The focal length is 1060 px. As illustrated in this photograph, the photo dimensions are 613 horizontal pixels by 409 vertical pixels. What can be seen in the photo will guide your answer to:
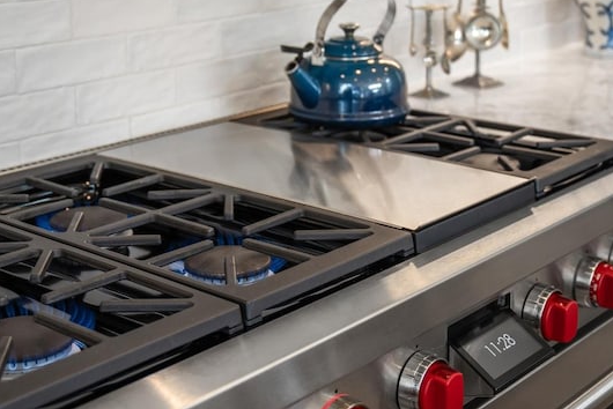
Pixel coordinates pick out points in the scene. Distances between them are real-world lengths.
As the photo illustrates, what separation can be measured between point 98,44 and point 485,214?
729mm

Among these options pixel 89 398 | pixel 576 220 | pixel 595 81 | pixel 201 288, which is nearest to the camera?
pixel 89 398

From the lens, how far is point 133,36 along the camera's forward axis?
5.80ft

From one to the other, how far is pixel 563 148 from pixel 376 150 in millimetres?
295

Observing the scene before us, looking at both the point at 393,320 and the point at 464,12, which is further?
the point at 464,12

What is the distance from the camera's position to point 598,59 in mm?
2665

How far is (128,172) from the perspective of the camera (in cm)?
154

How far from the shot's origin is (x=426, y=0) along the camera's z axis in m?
2.38

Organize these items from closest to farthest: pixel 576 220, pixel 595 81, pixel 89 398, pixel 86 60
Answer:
pixel 89 398
pixel 576 220
pixel 86 60
pixel 595 81

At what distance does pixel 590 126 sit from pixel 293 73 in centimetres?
56

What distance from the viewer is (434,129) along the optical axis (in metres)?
1.74

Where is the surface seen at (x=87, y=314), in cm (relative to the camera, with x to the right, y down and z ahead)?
(-22, 11, 106)

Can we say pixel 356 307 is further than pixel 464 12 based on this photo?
No

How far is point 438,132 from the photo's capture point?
5.72 feet

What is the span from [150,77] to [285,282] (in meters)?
0.84

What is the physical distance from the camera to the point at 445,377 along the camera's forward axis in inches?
43.2

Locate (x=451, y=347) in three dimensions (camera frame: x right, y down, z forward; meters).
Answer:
(0.17, 0.16, 1.21)

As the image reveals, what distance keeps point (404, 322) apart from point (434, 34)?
1393mm

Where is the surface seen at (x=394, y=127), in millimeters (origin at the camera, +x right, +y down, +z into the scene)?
(151, -131, 1805)

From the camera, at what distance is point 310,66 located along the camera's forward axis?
68.0 inches

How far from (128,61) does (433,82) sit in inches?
33.7

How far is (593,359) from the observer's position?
146cm
